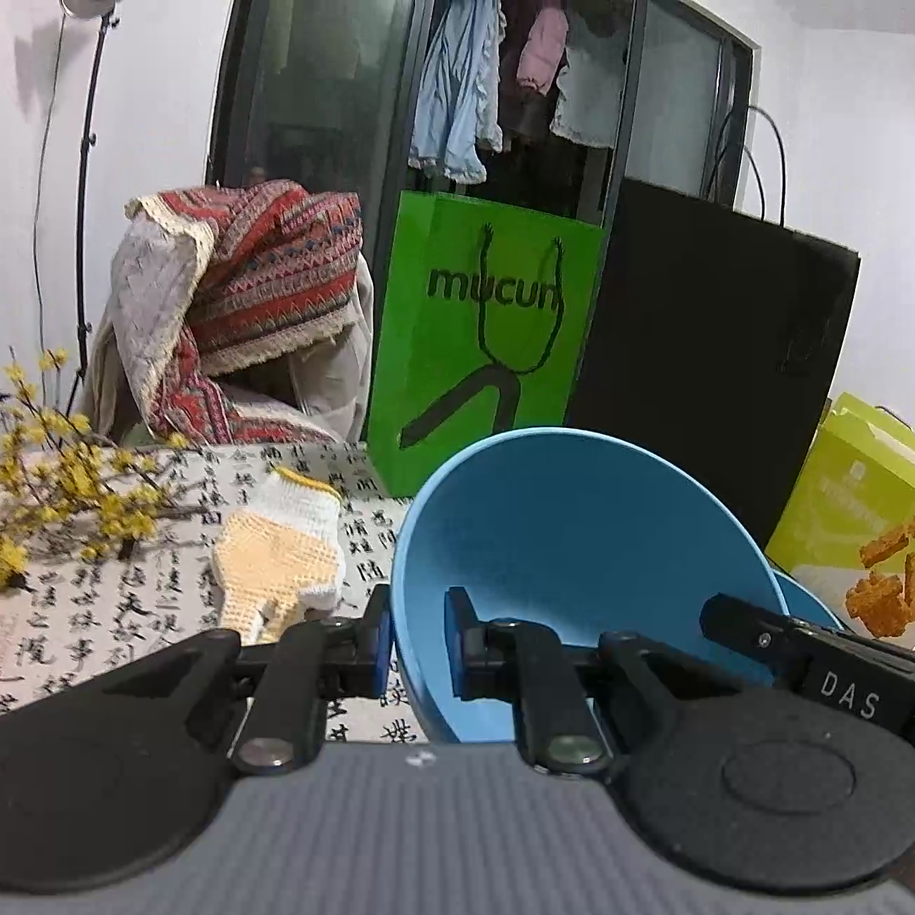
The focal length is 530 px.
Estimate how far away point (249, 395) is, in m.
1.023
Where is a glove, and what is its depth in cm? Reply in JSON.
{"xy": [276, 554], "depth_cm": 37.3}
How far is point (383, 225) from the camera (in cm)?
180.4
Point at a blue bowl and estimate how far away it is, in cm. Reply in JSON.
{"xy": [573, 532], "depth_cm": 21.9}
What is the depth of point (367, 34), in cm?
141.8
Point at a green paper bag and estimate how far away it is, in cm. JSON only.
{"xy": [488, 300], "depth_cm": 43.1}
